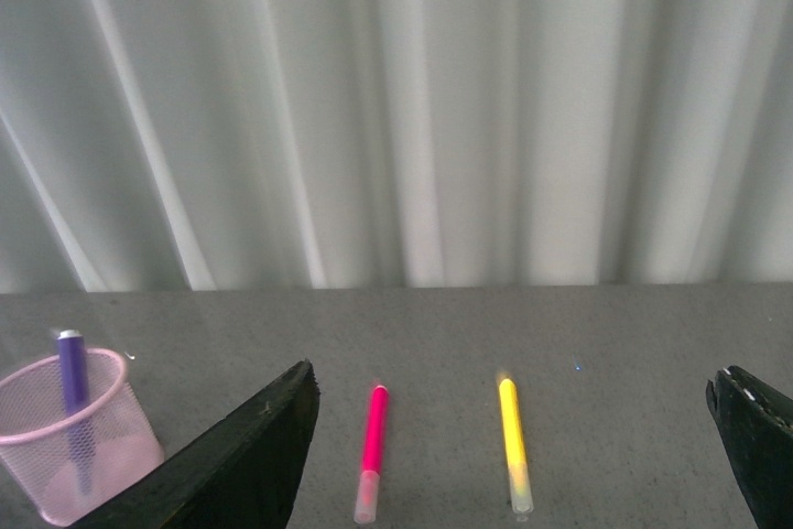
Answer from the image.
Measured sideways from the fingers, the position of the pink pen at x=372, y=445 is 7 cm left.
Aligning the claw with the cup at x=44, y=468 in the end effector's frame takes 24 cm left and 22 cm down.
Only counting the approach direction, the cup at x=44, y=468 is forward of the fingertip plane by 22 cm.
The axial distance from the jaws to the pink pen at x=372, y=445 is 29 cm.
